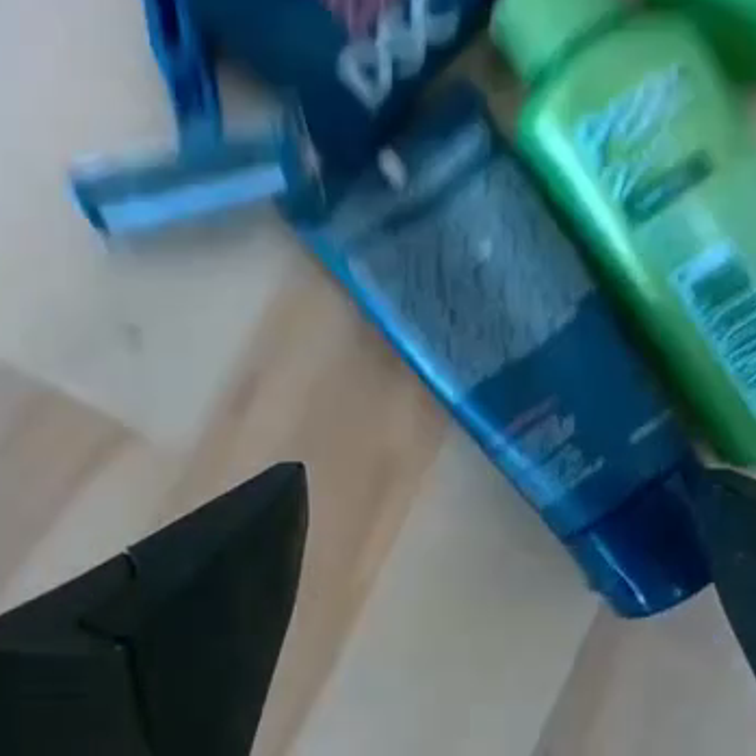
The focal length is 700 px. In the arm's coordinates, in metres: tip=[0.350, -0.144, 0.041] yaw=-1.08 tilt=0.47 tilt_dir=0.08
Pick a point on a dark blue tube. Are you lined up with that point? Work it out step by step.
Dark blue tube: pixel (499, 367)
Where the gripper would land: (467, 482)
Gap right in the image ≈ 0.002 m
Gap up in the image ≈ 0.021 m
Image right, in the arm's axes = (cos(yaw), sin(yaw)) = (cos(-1.08), sin(-1.08)) = (0.471, -0.882)
Image up, in the arm's axes = (-sin(yaw), cos(yaw)) = (0.882, 0.471)
Move = gap right × image right + gap up × image up = 0.002 × (0.471, -0.882) + 0.021 × (0.882, 0.471) = (0.019, 0.008) m
New position = tip + move = (0.350, -0.144) + (0.019, 0.008) = (0.369, -0.136) m
Length of the move = √(0.019² + 0.008²) = 0.021 m
Lined up (within 0.02 m)? 0.021 ≥ 0.02, so no
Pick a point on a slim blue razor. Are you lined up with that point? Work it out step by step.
Slim blue razor: pixel (187, 126)
Where the gripper would land: (467, 482)
Gap right in the image ≈ -0.053 m
Gap up in the image ≈ 0.066 m
Image right, in the arm's axes = (cos(yaw), sin(yaw)) = (cos(-1.08), sin(-1.08)) = (0.471, -0.882)
Image up, in the arm's axes = (-sin(yaw), cos(yaw)) = (0.882, 0.471)
Move = gap right × image right + gap up × image up = -0.053 × (0.471, -0.882) + 0.066 × (0.882, 0.471) = (0.033, 0.078) m
New position = tip + move = (0.350, -0.144) + (0.033, 0.078) = (0.383, -0.066) m
Length of the move = √(0.033² + 0.078²) = 0.085 m
Lined up (within 0.02 m)? 0.085 ≥ 0.02, so no
